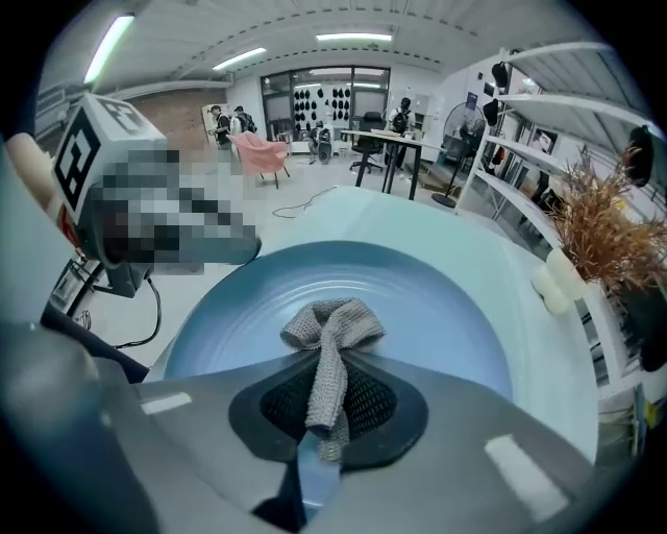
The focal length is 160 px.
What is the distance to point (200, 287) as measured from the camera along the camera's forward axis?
1030 millimetres

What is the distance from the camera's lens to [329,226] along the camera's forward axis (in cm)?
22.8

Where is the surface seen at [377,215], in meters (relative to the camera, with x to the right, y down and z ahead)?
(0.078, -0.092, 0.251)

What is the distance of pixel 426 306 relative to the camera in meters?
0.128

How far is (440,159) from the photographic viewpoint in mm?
2843

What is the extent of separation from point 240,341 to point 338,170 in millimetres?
3255

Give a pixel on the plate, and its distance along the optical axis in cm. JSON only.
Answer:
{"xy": [438, 302], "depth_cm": 12.5}

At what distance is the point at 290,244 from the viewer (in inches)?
7.97

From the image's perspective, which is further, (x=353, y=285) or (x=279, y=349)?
(x=353, y=285)

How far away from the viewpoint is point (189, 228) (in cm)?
8.2

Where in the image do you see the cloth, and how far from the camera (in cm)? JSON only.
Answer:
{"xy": [330, 332], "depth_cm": 10.1}

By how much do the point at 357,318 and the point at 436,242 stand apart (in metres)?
0.185

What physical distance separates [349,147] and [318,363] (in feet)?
15.485

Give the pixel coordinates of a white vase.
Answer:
[557, 281]

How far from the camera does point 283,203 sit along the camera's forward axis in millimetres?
1783

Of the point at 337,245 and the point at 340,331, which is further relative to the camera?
the point at 337,245

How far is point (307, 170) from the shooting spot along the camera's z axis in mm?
2717

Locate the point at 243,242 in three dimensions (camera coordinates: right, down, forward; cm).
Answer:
(-6.8, -2.1, 11.1)

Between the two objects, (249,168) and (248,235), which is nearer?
(248,235)

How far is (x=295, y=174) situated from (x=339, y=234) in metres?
2.951
